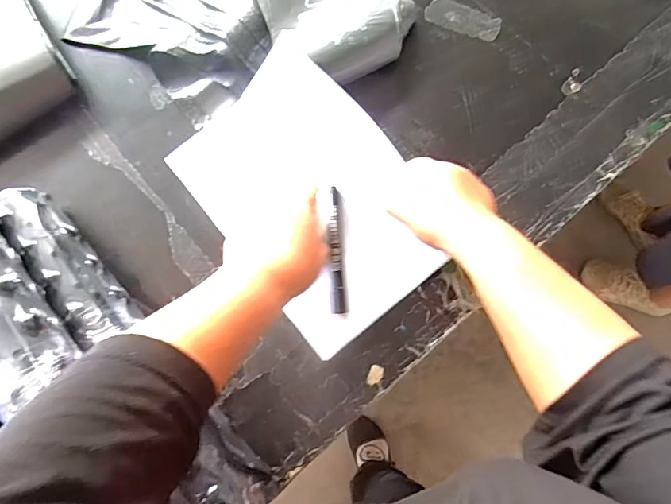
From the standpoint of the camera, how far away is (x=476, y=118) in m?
0.56

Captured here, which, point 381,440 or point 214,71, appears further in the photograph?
point 381,440

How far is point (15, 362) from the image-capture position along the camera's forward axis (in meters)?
0.36

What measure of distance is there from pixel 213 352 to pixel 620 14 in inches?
25.98

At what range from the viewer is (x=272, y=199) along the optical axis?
520 mm

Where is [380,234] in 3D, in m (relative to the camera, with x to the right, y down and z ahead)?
(0.050, -0.020, 0.504)

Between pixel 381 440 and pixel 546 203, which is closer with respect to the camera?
pixel 546 203

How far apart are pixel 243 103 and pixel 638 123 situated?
0.49 metres

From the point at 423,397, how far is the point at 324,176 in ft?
3.30

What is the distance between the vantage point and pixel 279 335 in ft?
1.59

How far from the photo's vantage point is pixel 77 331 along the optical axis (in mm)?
417

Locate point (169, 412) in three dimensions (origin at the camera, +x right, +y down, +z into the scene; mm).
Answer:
(-96, 93, 263)

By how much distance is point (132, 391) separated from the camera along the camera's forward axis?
0.26 metres

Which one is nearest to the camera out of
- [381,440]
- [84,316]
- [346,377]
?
[84,316]

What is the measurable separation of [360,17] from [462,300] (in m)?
0.36

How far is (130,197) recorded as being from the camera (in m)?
0.52

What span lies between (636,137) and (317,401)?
1.646ft

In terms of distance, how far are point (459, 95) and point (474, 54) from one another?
60 millimetres

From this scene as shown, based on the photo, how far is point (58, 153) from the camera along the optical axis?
0.54 metres

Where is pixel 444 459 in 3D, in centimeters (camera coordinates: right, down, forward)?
(30.1, 57.5, 125.4)

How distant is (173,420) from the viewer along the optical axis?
0.26 metres

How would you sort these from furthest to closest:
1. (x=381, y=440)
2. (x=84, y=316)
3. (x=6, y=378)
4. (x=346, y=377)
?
(x=381, y=440)
(x=346, y=377)
(x=84, y=316)
(x=6, y=378)

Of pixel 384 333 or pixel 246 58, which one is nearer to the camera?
pixel 384 333
